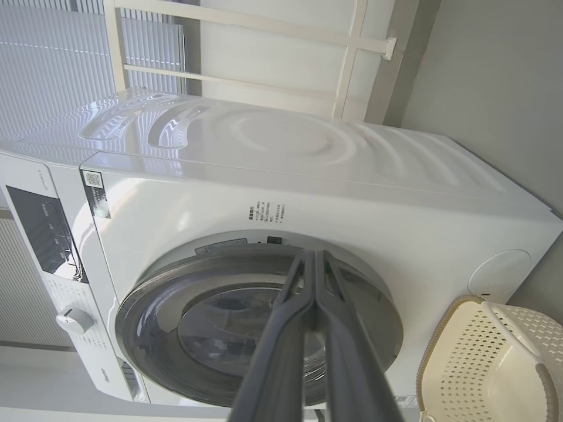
From the camera, how far is point 145,360 in centimetres?
Answer: 46.6 cm
Nearer to camera: point 463,44, or point 375,105?
Answer: point 463,44
Can you tell if point 419,197 is more than 17 cm away from the camera?
Answer: yes
What distance is point 505,37 from the camera at in centimetres?
Answer: 53.7 cm
